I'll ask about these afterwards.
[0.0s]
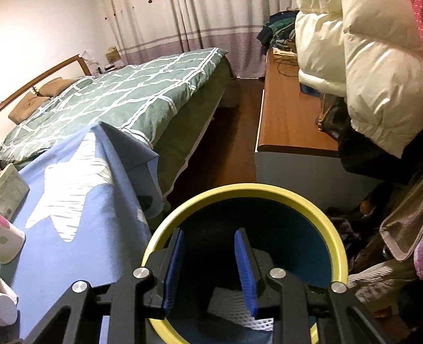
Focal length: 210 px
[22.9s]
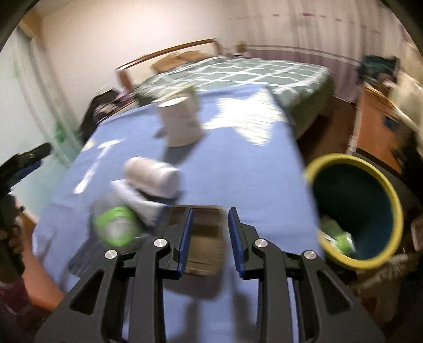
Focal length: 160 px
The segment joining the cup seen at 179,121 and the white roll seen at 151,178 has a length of 0.12 m.
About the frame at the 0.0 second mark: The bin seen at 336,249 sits 0.19 m from the camera.
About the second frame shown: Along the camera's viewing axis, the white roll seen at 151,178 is 0.19 m out.
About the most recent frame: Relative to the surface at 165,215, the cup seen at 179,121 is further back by 0.09 m.
